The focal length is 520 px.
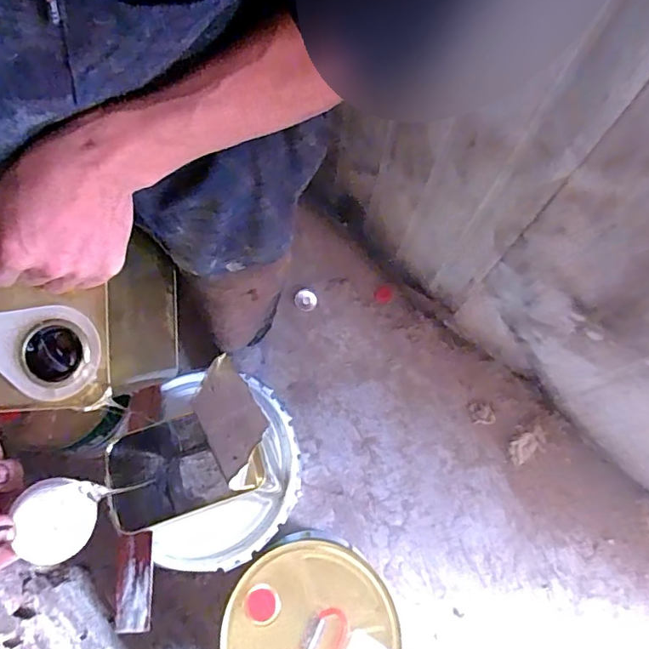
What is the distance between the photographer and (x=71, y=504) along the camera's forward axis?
290mm

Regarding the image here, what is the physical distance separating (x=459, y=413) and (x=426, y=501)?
20.5 cm

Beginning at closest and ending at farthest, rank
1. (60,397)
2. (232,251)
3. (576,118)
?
(60,397)
(232,251)
(576,118)

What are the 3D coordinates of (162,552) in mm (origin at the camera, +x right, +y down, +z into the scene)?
(-240, 334, 774)

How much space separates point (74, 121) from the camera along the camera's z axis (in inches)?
11.69

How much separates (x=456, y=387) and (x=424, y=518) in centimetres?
29.3

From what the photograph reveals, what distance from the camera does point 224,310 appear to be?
69.8 cm

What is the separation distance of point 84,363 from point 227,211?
173 millimetres

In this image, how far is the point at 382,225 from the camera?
3.656ft

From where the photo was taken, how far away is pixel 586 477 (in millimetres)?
1140

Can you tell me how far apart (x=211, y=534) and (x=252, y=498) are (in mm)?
78

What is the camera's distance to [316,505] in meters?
1.142

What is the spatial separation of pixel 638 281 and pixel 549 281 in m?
0.137

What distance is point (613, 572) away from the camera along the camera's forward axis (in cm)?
110.9

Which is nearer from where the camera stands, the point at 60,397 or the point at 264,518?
the point at 60,397

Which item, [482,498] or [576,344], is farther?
[482,498]

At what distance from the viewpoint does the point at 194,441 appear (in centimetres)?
83.4

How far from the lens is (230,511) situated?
786 mm

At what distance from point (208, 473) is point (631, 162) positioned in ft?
2.312

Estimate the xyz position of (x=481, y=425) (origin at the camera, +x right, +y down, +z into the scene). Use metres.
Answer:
(0.348, 0.223, 1.188)

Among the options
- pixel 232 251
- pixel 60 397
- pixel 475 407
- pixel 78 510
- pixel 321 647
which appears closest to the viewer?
pixel 78 510

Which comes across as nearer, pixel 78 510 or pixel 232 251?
pixel 78 510

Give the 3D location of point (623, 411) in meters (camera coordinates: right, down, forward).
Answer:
(0.527, 0.152, 0.953)
